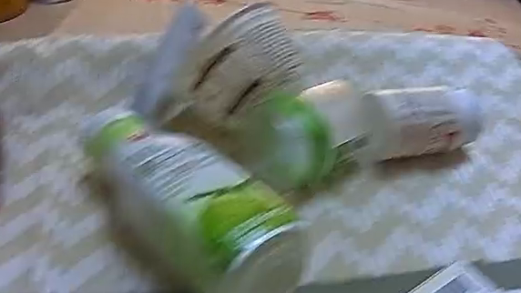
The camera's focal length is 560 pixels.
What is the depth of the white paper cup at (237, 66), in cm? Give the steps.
True size: about 7.5 cm
Edges: (187, 97), (289, 35)
Size in the image = sqrt((289 - 187)^2 + (97 - 35)^2) = 119 px
Depth = focal length * true size / size in the image = 560 * 7.5 / 119 = 35.3 cm
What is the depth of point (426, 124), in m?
0.356
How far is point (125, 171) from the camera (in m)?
0.279
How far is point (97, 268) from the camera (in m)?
0.275
